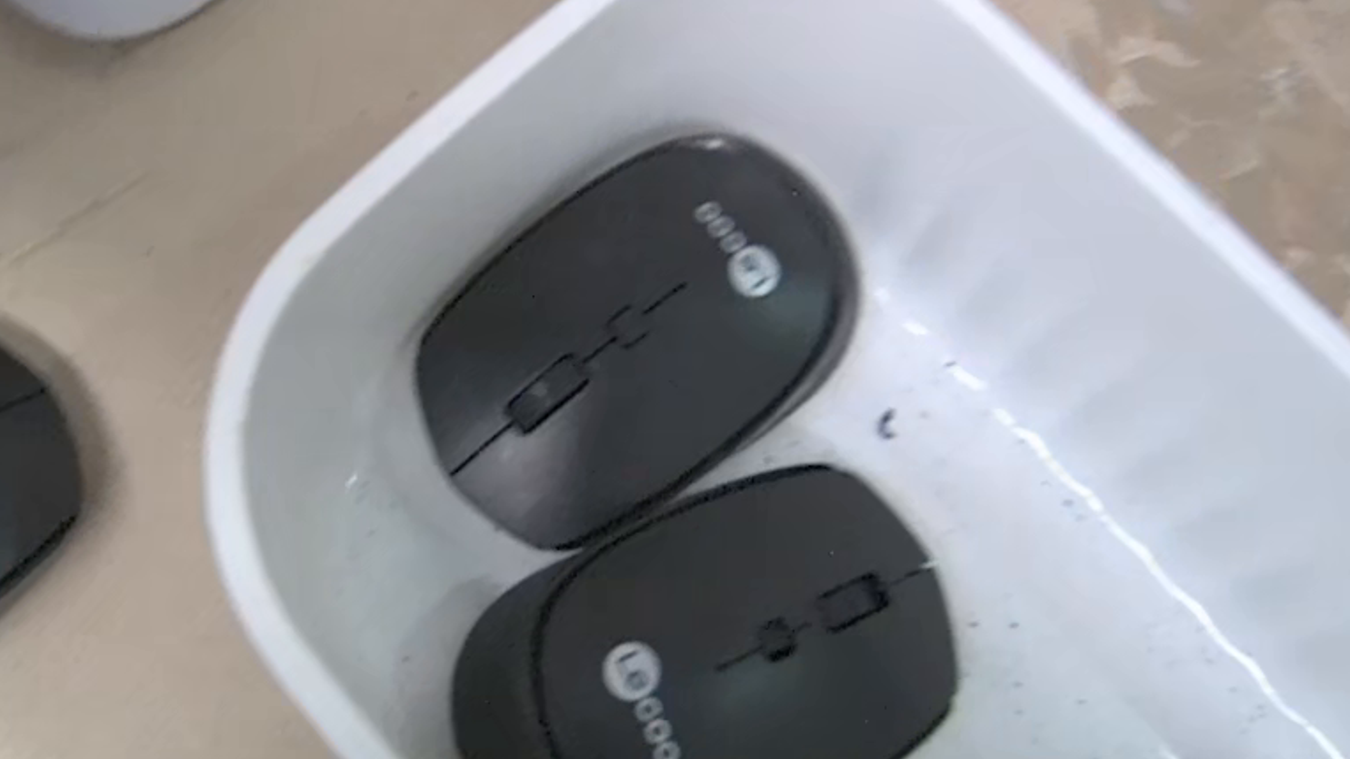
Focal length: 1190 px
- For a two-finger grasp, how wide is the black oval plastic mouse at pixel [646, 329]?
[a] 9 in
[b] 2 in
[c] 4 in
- b
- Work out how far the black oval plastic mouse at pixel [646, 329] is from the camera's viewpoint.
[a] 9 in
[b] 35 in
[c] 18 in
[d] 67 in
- a
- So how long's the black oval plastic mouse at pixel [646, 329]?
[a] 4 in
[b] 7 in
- a
